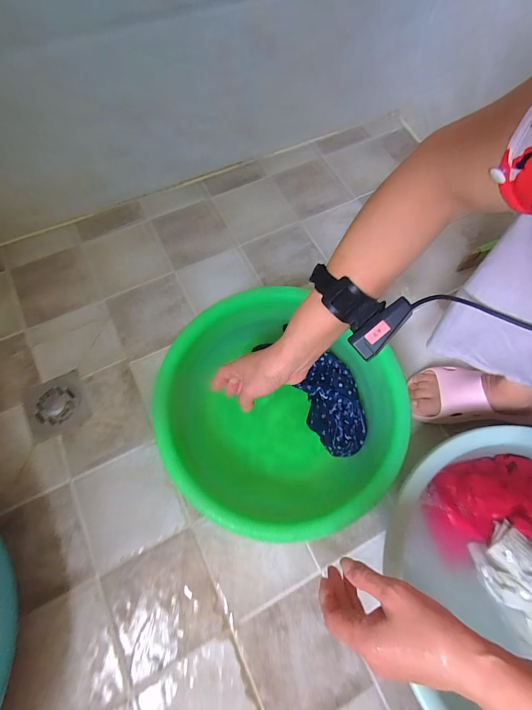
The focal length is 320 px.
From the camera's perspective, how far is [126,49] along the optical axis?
502 mm

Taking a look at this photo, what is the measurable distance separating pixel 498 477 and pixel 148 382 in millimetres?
587

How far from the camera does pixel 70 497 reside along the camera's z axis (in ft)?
1.690

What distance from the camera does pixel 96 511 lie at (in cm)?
50.5

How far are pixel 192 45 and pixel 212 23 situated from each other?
0.044 m

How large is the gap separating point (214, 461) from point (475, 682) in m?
0.353

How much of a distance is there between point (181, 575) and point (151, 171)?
761 mm

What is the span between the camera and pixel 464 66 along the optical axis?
624 mm

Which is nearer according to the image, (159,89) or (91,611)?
(91,611)

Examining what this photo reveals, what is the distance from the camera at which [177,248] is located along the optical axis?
2.238ft

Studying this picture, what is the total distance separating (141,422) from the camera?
561 mm

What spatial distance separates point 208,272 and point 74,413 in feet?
1.195

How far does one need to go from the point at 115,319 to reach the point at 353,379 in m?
0.463

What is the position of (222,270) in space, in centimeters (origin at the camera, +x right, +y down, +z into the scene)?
(-9.2, -17.8, 67.4)

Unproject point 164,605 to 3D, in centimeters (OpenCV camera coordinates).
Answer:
(-15.2, 37.4, 48.0)

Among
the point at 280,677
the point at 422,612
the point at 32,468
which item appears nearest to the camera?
the point at 422,612

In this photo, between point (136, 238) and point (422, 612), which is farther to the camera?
point (136, 238)

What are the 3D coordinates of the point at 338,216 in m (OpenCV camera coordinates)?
(0.162, -0.309, 0.716)

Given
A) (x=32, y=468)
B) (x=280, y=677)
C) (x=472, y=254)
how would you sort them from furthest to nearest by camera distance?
(x=472, y=254) > (x=32, y=468) > (x=280, y=677)

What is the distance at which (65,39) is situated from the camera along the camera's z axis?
0.463 metres

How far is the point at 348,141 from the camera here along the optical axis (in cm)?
80.6

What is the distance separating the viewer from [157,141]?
650 mm

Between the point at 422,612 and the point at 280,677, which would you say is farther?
the point at 280,677
